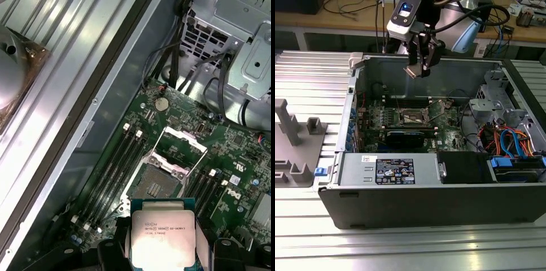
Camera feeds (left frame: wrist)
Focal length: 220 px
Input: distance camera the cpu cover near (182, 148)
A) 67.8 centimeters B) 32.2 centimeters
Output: B
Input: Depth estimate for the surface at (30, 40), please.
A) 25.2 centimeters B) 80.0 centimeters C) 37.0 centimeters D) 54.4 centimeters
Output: C
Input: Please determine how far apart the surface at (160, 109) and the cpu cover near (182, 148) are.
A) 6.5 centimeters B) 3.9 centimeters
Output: A
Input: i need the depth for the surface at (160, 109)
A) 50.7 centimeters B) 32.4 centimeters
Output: B
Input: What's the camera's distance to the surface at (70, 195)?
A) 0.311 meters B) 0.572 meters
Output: A
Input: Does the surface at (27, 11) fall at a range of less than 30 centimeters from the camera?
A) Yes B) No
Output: B
